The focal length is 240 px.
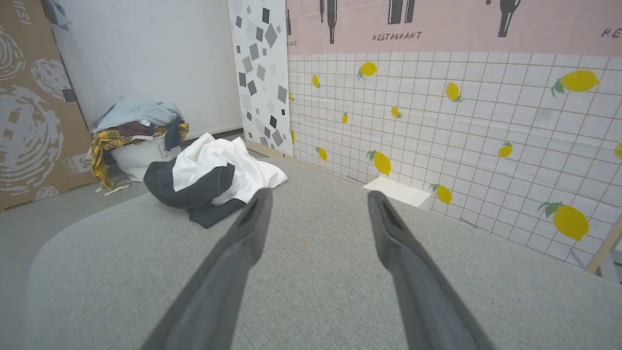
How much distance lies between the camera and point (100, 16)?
1.249 meters

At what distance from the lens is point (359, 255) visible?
299 millimetres

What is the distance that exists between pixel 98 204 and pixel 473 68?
64.61 inches

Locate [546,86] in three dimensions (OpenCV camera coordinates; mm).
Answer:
(592, -219, 565)

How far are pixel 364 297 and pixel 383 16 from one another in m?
0.880

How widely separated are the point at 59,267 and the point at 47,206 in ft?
4.117

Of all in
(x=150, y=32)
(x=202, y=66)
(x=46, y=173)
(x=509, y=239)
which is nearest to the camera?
(x=509, y=239)

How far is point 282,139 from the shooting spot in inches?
55.63

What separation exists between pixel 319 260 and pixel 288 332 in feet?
0.302

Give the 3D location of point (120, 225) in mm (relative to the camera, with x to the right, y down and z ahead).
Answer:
(-316, 86, 390)

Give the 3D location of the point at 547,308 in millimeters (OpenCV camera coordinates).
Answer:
(242, 136, 228)

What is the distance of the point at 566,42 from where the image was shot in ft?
1.687

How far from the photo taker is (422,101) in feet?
2.601

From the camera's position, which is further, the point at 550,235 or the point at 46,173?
the point at 46,173

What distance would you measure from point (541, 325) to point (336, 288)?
0.197 metres

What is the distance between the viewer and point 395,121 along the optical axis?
883mm

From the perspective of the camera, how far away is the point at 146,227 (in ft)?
1.231

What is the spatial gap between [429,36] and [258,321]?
0.856m

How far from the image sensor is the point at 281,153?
4.874ft

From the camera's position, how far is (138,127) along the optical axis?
1207 millimetres

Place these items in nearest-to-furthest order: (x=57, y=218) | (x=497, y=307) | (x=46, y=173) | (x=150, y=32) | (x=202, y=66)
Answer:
(x=497, y=307) → (x=57, y=218) → (x=46, y=173) → (x=150, y=32) → (x=202, y=66)

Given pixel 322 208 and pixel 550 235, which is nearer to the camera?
pixel 322 208

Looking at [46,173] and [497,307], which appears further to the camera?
[46,173]
